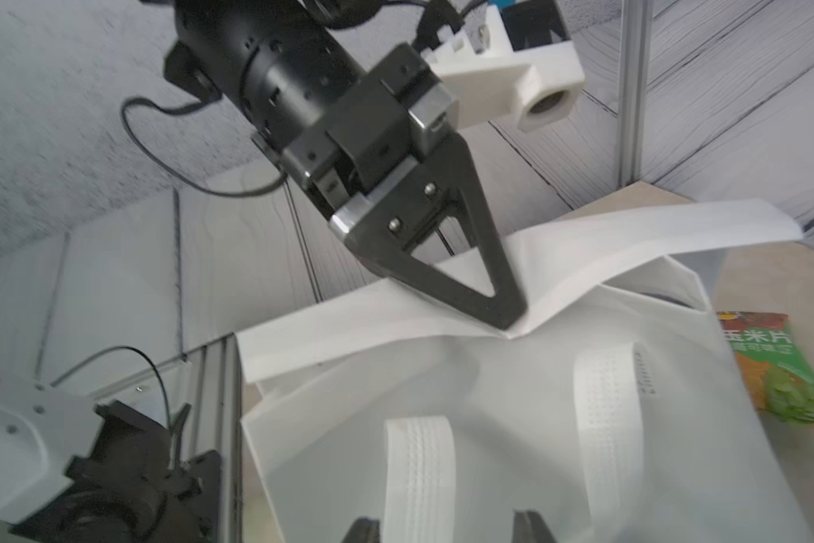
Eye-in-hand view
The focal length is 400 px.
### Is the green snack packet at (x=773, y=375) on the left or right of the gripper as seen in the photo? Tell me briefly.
Hmm, right.

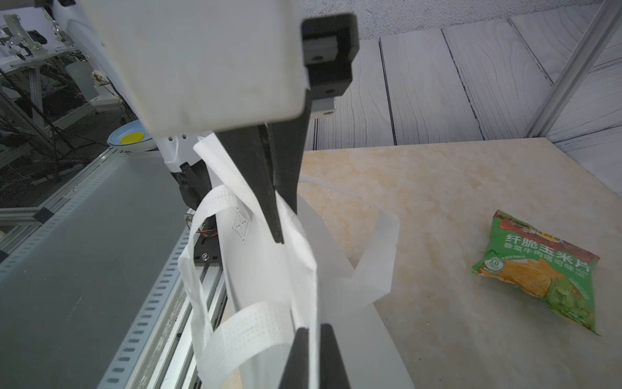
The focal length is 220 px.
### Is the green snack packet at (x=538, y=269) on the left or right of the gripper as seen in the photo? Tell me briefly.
Hmm, right.

